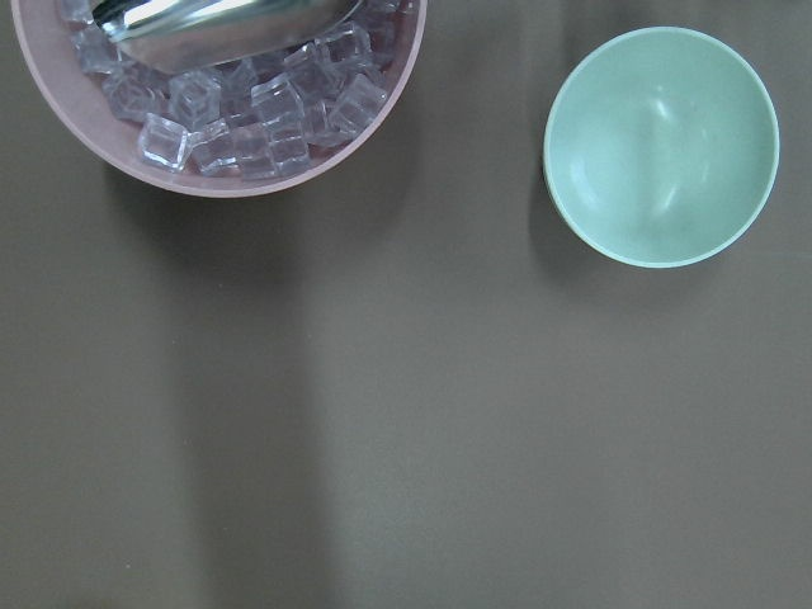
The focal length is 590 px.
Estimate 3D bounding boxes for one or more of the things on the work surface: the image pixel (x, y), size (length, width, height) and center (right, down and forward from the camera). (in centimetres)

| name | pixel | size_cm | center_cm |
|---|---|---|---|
| mint green bowl | [661, 146] | [13.2, 12.6, 5.3] | [14.8, -9.1, 35.9] |

